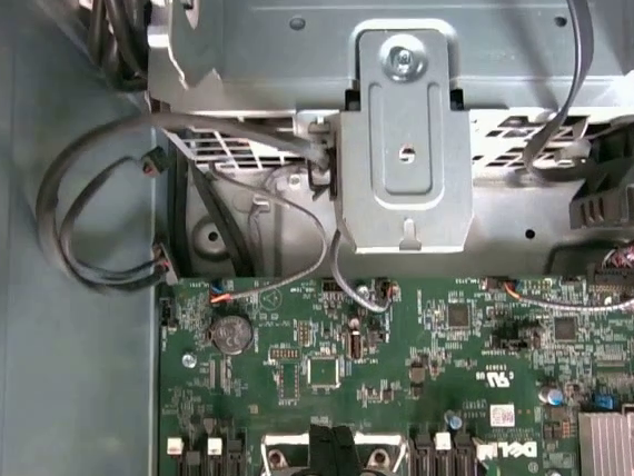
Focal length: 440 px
Q1. Determine the distance from the spot at pixel x=78, y=87 to the spot at pixel x=48, y=331. Give it in millimetres. No need to be exact.
A1. 89

Q2. Figure out the depth difference between the spot at pixel x=467, y=311 and the closer spot at pixel x=462, y=239
Give it in millimetres. No need to be exact.
A2. 79

Q3. Which has the larger distance to the camera, the spot at pixel x=416, y=124 or the spot at pixel x=10, y=423?
A3. spot at pixel x=416, y=124

